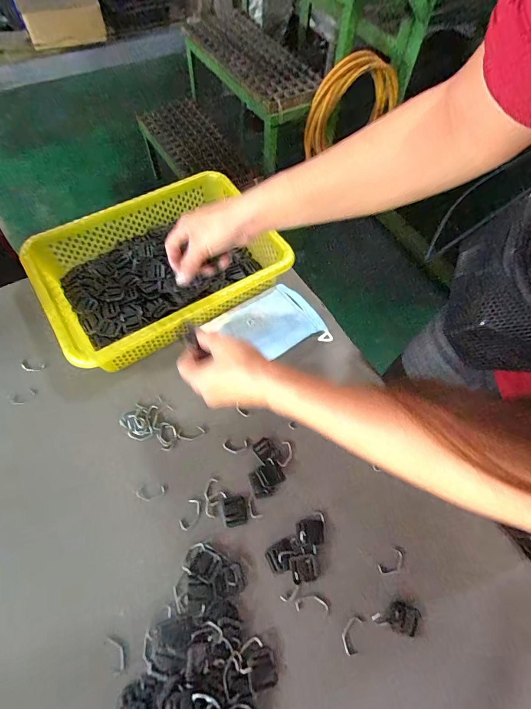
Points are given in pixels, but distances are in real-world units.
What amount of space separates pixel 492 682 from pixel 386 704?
0.417 feet

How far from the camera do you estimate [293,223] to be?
369 millimetres

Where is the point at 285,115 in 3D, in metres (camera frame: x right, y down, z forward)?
(0.063, -0.756, 1.100)

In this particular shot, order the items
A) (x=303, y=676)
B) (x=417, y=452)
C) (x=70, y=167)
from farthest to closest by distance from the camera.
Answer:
(x=70, y=167) → (x=303, y=676) → (x=417, y=452)

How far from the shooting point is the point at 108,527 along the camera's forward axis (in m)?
0.437

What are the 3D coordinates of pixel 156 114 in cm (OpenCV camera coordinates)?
(-43.2, -95.0, 137.4)

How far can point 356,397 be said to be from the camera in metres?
0.270

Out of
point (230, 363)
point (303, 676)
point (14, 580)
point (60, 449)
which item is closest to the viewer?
point (230, 363)

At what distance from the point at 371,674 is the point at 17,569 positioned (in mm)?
425

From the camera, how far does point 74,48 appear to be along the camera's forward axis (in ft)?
6.213

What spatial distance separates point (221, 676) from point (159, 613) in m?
0.091

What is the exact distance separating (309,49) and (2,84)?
1.727 m

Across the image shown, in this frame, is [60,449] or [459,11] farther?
[459,11]

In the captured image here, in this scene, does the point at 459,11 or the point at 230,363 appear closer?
the point at 230,363

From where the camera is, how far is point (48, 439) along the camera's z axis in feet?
1.610

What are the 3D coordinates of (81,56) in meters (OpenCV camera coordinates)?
(-1.026, -1.664, 1.940)

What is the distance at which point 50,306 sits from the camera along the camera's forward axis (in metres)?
0.472

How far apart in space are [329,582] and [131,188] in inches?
78.19

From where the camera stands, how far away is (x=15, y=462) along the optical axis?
18.87 inches

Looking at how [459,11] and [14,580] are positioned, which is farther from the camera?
[459,11]

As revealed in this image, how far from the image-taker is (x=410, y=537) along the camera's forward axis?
43.9 centimetres

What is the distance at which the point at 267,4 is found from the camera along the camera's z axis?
164.2cm

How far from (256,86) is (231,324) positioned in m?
1.016
